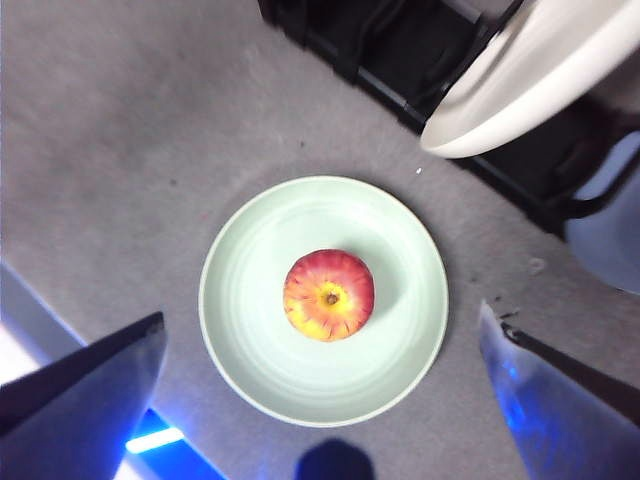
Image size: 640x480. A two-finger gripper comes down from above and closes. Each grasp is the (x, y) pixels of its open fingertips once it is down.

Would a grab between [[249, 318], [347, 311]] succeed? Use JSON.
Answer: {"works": false, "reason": "finger_hits_object"}

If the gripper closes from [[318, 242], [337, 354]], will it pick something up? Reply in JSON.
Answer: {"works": true}

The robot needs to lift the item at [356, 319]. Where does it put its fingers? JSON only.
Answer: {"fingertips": [[283, 332], [375, 260]]}

